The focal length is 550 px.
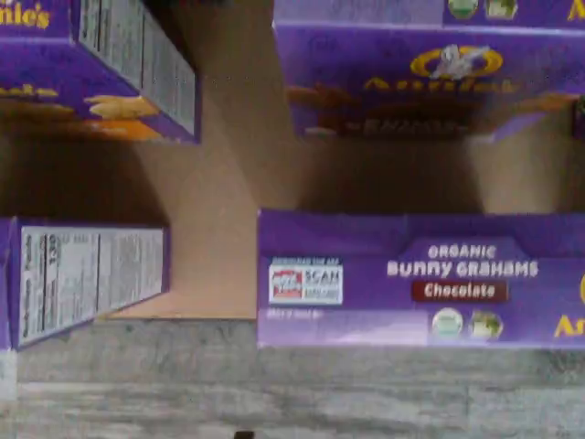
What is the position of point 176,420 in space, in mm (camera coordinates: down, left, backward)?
(157, 102, -457)

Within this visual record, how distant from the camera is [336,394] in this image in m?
0.453

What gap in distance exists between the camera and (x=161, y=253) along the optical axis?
14.40 inches

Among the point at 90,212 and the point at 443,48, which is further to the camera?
the point at 90,212

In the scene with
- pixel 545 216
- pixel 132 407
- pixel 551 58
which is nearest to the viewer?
pixel 545 216

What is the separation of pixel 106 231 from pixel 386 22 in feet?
0.545

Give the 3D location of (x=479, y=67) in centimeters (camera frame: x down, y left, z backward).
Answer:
(-6.4, -7.0, -21.8)

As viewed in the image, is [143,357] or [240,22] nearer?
[240,22]

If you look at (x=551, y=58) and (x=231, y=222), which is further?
(x=231, y=222)

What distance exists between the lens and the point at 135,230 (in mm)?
314

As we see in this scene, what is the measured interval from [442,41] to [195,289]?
25.5 centimetres

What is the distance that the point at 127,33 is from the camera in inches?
9.52

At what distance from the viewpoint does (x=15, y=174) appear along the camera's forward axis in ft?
1.285

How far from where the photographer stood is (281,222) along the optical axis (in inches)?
7.25

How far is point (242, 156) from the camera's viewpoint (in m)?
0.388

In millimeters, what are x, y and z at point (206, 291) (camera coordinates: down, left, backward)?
(43, 67, -388)

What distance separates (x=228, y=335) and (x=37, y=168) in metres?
0.193

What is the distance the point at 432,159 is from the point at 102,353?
307 mm

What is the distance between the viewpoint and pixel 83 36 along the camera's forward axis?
0.199 meters

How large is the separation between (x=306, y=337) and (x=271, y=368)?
0.284 m

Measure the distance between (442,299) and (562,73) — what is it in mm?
112

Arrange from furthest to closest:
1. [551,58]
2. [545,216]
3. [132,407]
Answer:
[132,407], [551,58], [545,216]

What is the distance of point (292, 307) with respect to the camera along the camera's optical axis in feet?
0.602
